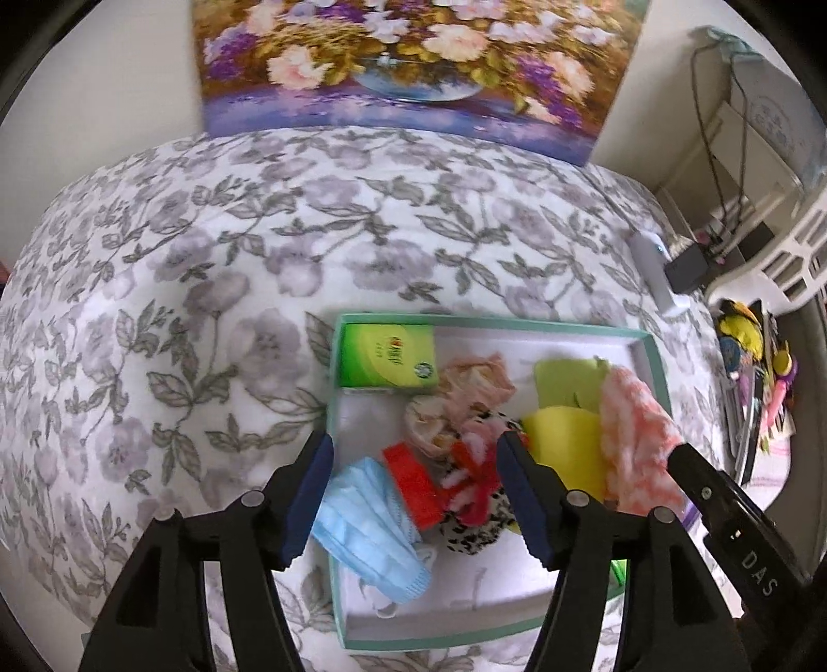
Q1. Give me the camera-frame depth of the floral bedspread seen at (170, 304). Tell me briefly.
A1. Roughly 23.1 cm from the viewpoint.

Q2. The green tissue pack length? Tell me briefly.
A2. About 6.4 cm.

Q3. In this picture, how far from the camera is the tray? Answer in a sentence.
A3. It's 17.7 cm away.

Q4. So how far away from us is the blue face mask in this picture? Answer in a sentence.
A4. The blue face mask sits about 15.0 cm away.

